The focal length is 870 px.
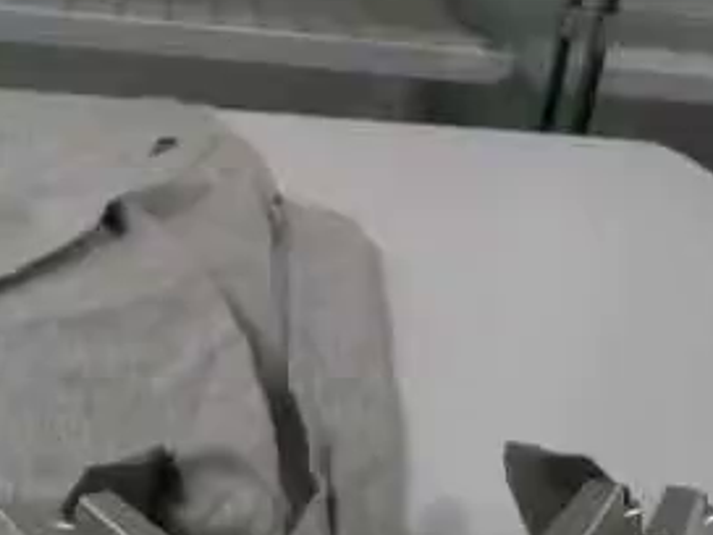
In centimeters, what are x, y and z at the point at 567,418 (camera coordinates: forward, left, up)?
(27.6, -6.6, -4.8)

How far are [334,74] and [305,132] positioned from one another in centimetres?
92.1

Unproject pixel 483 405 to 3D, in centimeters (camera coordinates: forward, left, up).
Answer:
(27.6, -4.0, -4.4)

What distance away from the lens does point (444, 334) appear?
1.031 ft

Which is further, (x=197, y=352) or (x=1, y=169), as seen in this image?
(x=1, y=169)

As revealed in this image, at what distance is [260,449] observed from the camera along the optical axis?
0.230m

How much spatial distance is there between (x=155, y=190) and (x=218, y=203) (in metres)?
0.031

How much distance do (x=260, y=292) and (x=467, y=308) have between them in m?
0.080

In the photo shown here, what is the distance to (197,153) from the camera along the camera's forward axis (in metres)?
0.442

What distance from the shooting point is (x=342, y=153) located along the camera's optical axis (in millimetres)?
481

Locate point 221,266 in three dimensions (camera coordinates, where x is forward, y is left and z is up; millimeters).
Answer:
(333, 52, 0)

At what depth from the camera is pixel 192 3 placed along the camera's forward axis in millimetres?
1102

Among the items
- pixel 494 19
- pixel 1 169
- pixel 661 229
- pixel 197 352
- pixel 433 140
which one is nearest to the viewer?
pixel 197 352

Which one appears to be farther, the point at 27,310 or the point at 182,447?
the point at 27,310

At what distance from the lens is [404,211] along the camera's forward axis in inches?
16.36

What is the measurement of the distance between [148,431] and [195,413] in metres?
0.015

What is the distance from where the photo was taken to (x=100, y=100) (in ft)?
1.628

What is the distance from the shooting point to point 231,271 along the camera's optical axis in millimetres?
330

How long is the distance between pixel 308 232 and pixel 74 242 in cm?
9.4

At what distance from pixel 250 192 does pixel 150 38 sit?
0.666 metres

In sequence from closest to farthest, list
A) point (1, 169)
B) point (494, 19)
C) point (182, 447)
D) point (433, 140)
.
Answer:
point (182, 447) < point (1, 169) < point (433, 140) < point (494, 19)

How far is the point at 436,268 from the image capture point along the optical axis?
0.363m
